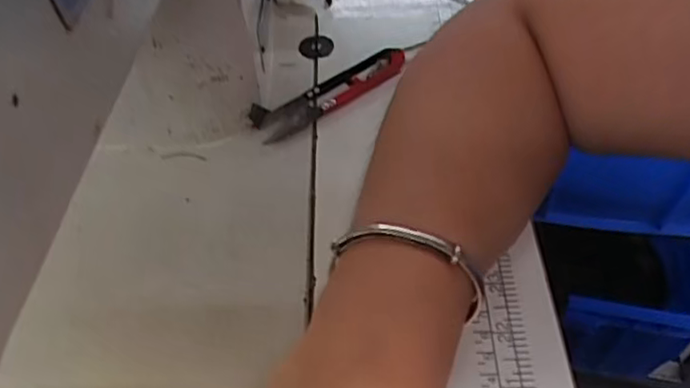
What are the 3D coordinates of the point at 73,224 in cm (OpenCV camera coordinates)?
(-13.8, 1.5, 32.0)

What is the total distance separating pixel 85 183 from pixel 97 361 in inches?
4.03

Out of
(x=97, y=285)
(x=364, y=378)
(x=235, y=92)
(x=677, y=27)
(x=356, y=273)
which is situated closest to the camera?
(x=364, y=378)

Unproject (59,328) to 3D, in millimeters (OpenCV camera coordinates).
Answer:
(-128, 60, 283)

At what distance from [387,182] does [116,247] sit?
0.14m

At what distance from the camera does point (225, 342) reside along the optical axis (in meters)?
0.28

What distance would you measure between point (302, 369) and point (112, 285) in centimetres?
12.8

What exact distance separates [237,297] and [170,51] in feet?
0.40

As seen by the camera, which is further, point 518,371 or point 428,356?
point 518,371

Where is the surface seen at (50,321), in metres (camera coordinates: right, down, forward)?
(-0.133, 0.057, 0.284)

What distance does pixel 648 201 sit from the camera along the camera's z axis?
1.971 ft

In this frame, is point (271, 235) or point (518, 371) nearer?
point (518, 371)

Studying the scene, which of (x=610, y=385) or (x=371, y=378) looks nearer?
(x=371, y=378)

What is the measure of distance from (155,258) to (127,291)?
0.02 m

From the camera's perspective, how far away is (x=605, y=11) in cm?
27.5

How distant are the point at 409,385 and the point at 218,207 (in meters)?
0.16

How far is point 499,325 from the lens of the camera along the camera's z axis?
0.28 m

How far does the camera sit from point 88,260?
30.7 centimetres

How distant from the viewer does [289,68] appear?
15.85 inches

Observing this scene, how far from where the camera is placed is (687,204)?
0.59 meters

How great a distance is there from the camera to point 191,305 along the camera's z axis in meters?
0.29

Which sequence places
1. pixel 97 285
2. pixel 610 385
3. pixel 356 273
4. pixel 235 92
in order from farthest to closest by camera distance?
pixel 610 385
pixel 235 92
pixel 97 285
pixel 356 273

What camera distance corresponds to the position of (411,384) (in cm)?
20.9
